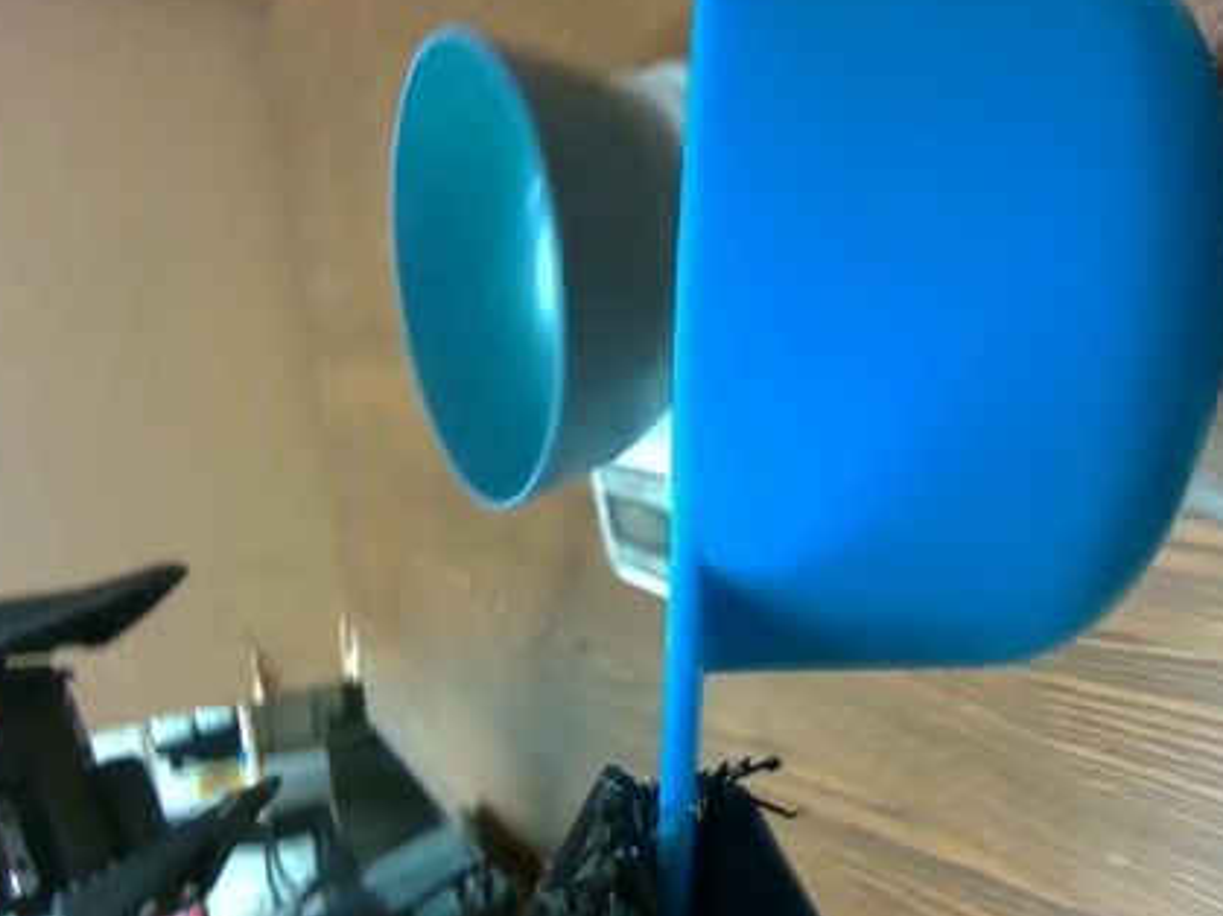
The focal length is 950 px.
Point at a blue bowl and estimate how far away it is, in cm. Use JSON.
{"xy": [485, 290], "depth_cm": 42.1}
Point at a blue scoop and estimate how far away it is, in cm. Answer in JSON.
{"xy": [958, 226], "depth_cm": 8.4}
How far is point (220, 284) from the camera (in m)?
0.981
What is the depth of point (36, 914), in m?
0.346
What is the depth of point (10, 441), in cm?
90.5
